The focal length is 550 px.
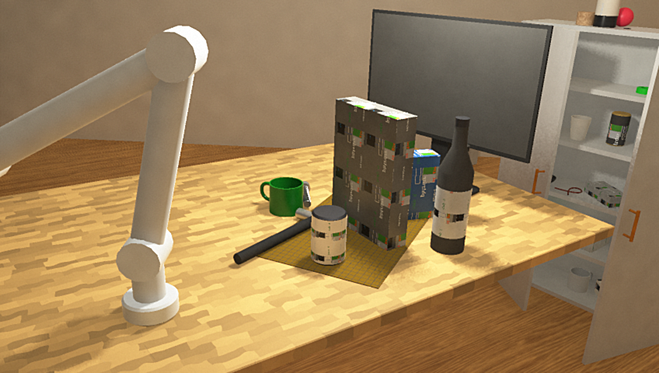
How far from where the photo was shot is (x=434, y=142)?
1.565 metres

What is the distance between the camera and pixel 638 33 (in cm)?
185.1

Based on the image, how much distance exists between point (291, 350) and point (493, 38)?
2.971 ft

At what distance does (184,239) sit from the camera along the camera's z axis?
4.090 ft

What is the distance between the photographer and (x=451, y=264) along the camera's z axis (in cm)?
118.0

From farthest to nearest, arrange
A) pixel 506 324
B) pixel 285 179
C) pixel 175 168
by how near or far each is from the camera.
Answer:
pixel 506 324 > pixel 285 179 > pixel 175 168

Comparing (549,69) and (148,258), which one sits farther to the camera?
(549,69)

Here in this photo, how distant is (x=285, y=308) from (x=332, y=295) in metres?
0.097

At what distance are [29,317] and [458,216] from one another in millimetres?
843

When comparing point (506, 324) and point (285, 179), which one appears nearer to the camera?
point (285, 179)

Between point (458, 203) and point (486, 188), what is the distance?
0.474 meters

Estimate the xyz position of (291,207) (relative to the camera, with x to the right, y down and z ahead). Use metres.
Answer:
(-0.093, 0.051, 1.370)

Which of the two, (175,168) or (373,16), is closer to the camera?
(175,168)

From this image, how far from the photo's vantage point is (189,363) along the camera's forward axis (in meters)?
0.860

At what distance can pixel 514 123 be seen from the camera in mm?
1370

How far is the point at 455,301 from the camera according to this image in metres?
2.242

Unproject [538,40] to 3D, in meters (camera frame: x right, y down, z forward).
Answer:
(0.484, -0.337, 1.278)

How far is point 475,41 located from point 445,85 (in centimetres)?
14.1

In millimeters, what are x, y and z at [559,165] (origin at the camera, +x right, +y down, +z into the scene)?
(989, -88, 2373)

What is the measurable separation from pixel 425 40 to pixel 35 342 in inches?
45.21

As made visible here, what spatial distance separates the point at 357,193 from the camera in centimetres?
127.2

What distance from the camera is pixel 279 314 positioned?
3.247ft

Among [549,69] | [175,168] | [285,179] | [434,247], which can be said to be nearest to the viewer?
[175,168]
